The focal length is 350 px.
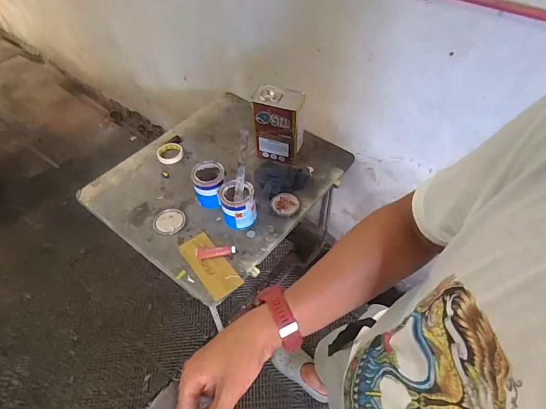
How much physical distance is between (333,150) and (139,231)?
758 millimetres

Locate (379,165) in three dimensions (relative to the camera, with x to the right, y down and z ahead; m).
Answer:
(0.397, -0.145, 1.293)

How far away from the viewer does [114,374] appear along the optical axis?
56.69 inches

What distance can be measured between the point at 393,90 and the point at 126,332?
1442 millimetres

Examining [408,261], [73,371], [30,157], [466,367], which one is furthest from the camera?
[30,157]

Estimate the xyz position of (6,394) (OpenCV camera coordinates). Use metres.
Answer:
(-1.067, 0.762, 1.445)

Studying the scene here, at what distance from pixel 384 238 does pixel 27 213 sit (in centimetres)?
217.5

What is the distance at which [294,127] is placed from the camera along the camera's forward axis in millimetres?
1166

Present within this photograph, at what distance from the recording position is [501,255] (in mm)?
253

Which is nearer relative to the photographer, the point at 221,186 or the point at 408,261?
the point at 408,261

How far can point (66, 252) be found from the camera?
1.820 metres

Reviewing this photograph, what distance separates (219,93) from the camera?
1.745 m

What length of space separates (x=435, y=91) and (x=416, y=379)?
2.893 feet

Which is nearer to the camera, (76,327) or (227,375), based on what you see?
(227,375)

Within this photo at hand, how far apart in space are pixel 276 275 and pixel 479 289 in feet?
4.906

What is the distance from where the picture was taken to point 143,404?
4.522ft

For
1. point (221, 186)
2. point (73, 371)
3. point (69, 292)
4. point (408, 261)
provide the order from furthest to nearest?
point (69, 292) > point (73, 371) > point (221, 186) > point (408, 261)

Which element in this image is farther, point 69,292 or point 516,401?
point 69,292

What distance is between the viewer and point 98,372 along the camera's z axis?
1.451m

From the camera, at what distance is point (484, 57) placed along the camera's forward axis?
81.4 centimetres

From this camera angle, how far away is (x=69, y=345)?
1.531m

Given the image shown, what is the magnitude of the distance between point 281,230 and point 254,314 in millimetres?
716

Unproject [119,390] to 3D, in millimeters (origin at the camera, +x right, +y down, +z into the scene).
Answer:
(-605, 735, 1410)
